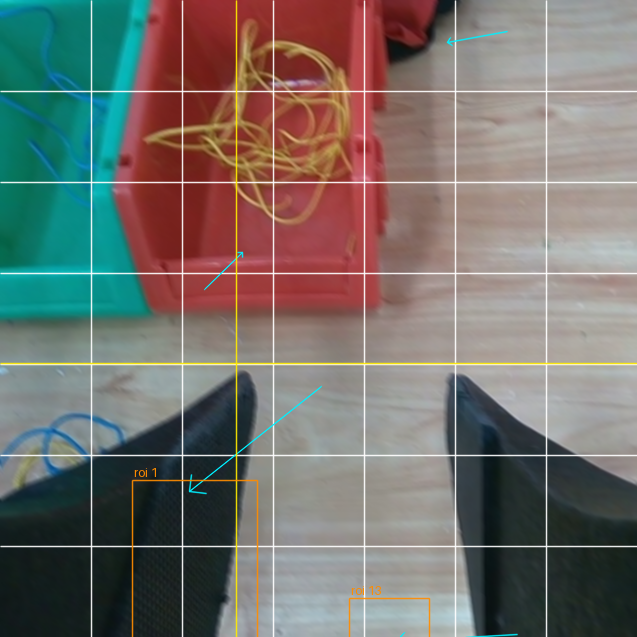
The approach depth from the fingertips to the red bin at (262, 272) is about 5 inches.
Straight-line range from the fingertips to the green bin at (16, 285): 9 inches.
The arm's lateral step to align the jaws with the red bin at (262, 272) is 2 inches left.
